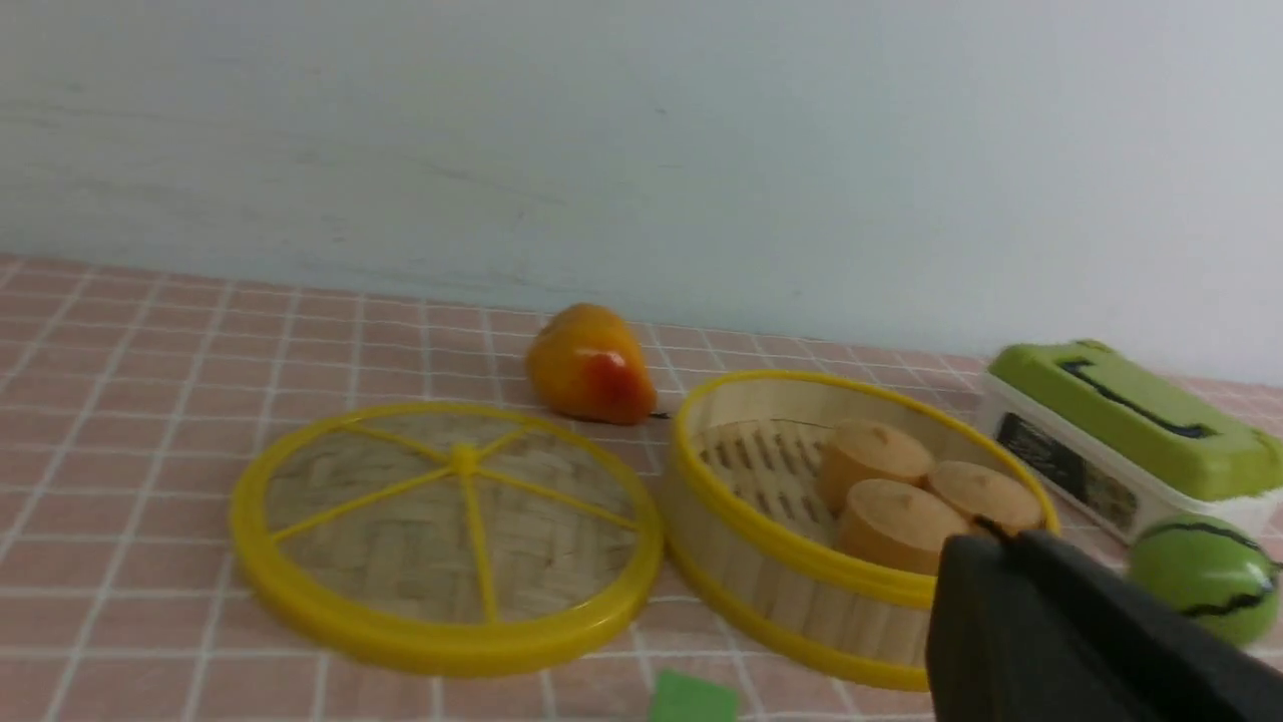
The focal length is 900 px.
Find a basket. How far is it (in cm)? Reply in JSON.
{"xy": [830, 608], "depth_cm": 42.5}
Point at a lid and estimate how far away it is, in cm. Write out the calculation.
Position in the image: (447, 537)
Edges: (234, 539), (661, 539)
Span in the image = 661 − 234 = 427 px
Real span ≈ 20.4 cm
Distance from the camera = focal length × real span / span in the image = 900 × 20.4 / 427 = 43.0 cm
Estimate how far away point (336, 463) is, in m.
0.465
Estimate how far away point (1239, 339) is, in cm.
91.5
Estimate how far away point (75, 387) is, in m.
0.516
